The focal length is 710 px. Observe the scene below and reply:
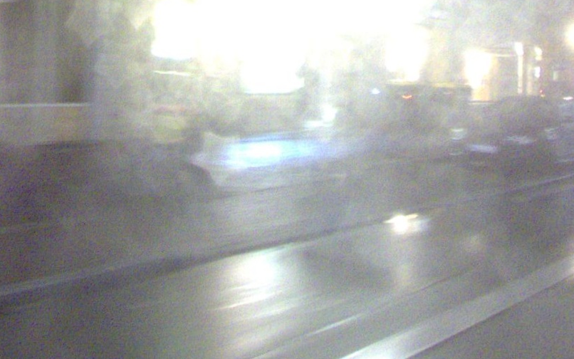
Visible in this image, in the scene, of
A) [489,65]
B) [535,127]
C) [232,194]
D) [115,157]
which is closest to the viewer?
[232,194]

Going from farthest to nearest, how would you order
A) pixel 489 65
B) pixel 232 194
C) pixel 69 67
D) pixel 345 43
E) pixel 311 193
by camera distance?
pixel 489 65 > pixel 345 43 > pixel 69 67 > pixel 311 193 > pixel 232 194

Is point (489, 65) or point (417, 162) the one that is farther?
point (489, 65)

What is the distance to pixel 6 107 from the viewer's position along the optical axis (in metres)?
12.4

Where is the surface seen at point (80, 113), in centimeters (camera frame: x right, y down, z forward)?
(-410, -122, 1368)

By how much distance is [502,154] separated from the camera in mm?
14404

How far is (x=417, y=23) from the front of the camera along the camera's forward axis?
74.6 feet

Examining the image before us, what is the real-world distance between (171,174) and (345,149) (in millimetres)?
5287

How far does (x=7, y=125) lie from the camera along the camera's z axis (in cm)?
1244

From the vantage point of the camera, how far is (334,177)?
11.5m

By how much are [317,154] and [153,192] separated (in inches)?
216

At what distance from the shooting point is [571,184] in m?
13.2

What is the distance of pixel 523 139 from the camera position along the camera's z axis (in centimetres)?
1431

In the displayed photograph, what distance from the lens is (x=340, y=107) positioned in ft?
67.3

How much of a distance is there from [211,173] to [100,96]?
4482 millimetres

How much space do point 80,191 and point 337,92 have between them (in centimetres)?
1209

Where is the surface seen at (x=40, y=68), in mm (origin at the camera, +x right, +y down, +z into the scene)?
(-4677, -1987, 12842)

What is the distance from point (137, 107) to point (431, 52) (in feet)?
39.9

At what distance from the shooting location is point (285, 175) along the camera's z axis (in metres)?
11.0

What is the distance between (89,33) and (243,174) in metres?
5.14

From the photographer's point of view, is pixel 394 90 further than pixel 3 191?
Yes

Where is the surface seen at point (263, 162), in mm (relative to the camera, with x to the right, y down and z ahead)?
(-412, -270, 12052)
